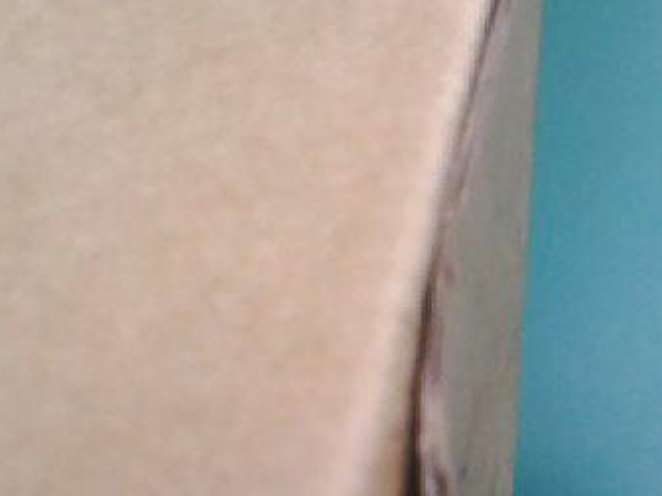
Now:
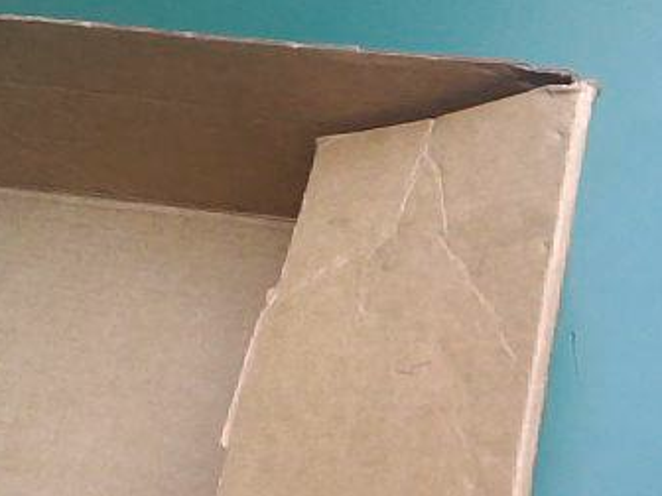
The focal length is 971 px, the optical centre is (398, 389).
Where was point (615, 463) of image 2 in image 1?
out of view
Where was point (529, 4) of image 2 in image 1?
out of view
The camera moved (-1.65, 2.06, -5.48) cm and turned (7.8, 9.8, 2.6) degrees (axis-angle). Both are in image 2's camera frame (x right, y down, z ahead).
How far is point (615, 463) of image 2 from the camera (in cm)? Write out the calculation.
Same point in image 1: out of view, so can't triangulate
Depth ≈ 35.0 cm
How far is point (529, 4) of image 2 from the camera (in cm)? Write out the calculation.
Same point in image 1: out of view, so can't triangulate
Depth ≈ 42.5 cm
